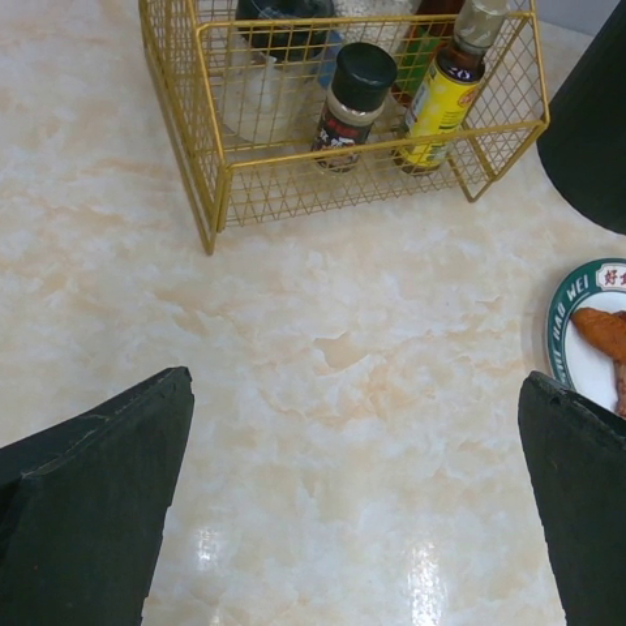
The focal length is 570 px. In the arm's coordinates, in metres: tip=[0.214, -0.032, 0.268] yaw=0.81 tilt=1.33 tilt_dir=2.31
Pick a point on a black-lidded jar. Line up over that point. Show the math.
Black-lidded jar: pixel (365, 74)
Where the gripper would land: (245, 504)
Gap right in the picture: about 0.041 m
Gap up in the picture: about 0.249 m
Picture right, in the arm's axes = (cos(yaw), sin(yaw)) = (cos(0.81), sin(0.81)) = (0.689, 0.724)
Picture up, in the arm's axes = (-sin(yaw), cos(yaw)) = (-0.724, 0.689)
Move = gap right * picture right + gap up * picture up = 0.041 * (0.689, 0.724) + 0.249 * (-0.724, 0.689) = (-0.152, 0.201) m
Goal = tip + move = (0.214, -0.032) + (-0.152, 0.201) = (0.062, 0.169) m
Distance to move = sqrt((-0.152)^2 + 0.201^2) = 0.252 m
Lined up already (within 0.02 m)? 0.252 >= 0.02, so no
